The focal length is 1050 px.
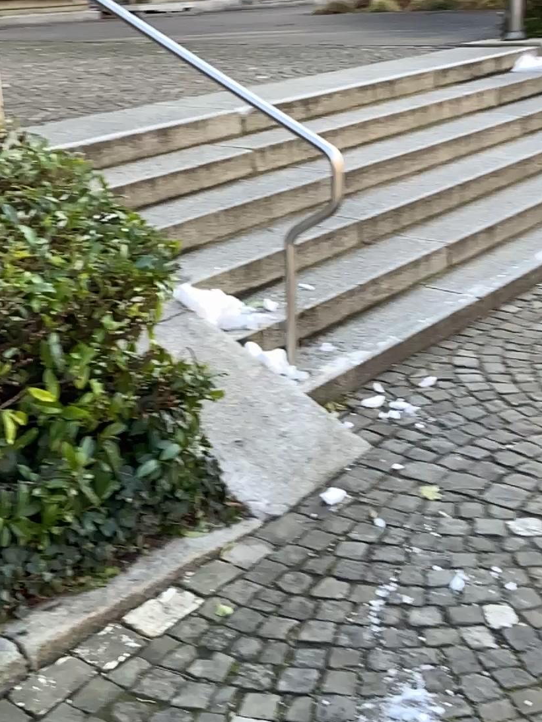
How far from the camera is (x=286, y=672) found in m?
2.58

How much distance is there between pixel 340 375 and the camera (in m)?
4.13

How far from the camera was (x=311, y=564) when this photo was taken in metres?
3.03

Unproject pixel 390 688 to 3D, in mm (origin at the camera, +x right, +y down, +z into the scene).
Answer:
(277, 758, 2506)

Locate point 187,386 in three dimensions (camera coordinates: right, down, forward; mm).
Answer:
(-245, 73, 3083)

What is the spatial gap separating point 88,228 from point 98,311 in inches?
11.2

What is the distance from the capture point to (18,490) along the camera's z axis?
2.64 metres

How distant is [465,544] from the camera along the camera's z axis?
3.10m

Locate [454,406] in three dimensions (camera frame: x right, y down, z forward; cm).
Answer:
(69, 17, 401)

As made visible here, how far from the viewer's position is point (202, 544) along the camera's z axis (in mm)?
3108

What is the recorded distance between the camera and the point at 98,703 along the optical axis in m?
2.48

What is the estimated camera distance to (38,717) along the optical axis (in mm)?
2435

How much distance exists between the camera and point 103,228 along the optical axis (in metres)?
3.08

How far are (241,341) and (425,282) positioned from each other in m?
1.35
